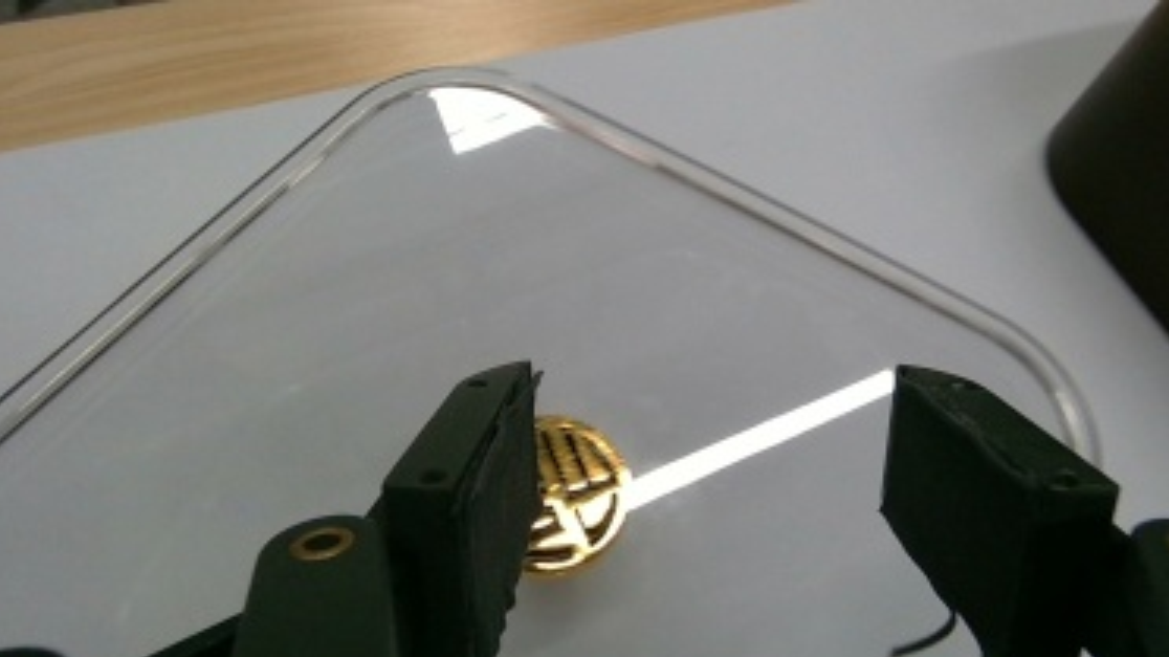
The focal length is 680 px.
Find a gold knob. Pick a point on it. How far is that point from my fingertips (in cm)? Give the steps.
Where the fingertips would meet: at (712, 422), depth: about 11.4 cm
Gold knob: at (570, 498), depth: about 16.5 cm
Ahead = object depth - fingertip depth = 16.5 - 11.4 = 5.1 cm
Right of the fingertips: about -3.0 cm
Down from the fingertips: about 2.2 cm
Total distance = sqrt(ahead^2 + right^2 + down^2) = sqrt(5.1^2 + (-3.0)^2 + 2.2^2) = 6.3 cm
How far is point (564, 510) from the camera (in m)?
0.163
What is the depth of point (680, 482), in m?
0.184
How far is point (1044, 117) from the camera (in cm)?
27.6
